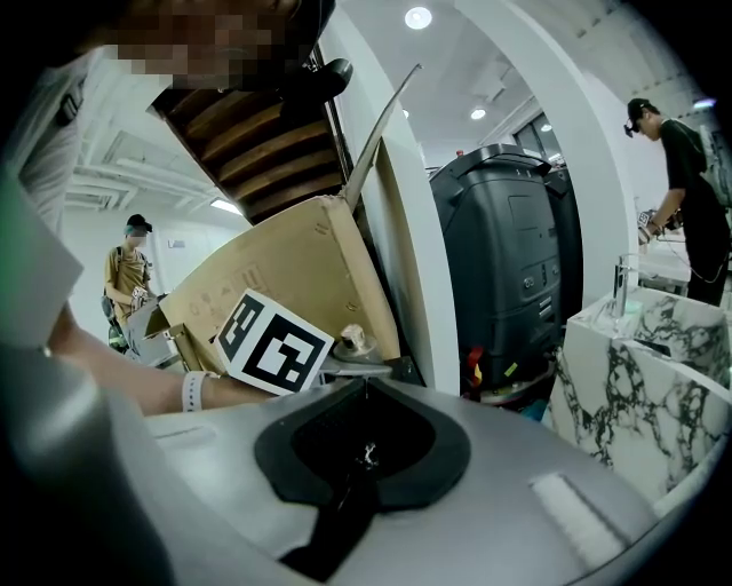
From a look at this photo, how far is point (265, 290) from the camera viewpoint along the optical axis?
0.25 meters

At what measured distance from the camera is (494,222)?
1.589 feet

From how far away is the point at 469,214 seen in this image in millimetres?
523

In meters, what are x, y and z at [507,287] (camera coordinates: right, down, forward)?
(0.504, -0.018, 0.517)

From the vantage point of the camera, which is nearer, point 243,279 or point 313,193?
point 243,279

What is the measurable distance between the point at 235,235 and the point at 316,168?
104.25 inches

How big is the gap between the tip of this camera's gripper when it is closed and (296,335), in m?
0.06

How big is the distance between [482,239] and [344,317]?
55.4 centimetres

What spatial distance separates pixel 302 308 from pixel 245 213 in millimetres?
2156

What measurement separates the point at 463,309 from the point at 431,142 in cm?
631.3

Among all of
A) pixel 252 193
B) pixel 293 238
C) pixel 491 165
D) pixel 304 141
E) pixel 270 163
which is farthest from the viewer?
pixel 252 193

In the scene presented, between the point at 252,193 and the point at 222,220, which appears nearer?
the point at 252,193

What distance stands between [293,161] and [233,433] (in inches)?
79.29

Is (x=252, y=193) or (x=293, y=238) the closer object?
(x=293, y=238)

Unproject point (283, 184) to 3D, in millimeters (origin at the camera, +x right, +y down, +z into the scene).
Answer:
(-882, -1152, 1564)

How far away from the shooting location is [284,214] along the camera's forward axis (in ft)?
0.69

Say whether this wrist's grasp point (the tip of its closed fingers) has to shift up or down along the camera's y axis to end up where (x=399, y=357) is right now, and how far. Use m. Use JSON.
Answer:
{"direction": "down", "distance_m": 0.069}

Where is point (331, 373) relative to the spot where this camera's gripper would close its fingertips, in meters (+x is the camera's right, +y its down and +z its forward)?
(-0.028, 0.028, 0.055)

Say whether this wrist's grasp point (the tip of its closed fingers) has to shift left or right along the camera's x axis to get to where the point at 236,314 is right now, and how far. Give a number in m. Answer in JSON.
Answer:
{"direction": "left", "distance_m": 0.113}

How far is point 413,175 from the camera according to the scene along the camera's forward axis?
41.0cm

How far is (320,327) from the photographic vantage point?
0.28 metres

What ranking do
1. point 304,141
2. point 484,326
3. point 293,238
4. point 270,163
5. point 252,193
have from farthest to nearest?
point 252,193 → point 270,163 → point 304,141 → point 484,326 → point 293,238

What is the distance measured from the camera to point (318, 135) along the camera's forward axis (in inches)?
45.95

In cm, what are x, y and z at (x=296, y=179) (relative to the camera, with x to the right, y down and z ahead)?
(-72.7, -119.9, 155.9)

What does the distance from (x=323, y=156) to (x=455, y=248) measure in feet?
5.20

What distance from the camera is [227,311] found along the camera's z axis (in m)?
0.27

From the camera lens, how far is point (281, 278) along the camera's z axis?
0.24 meters
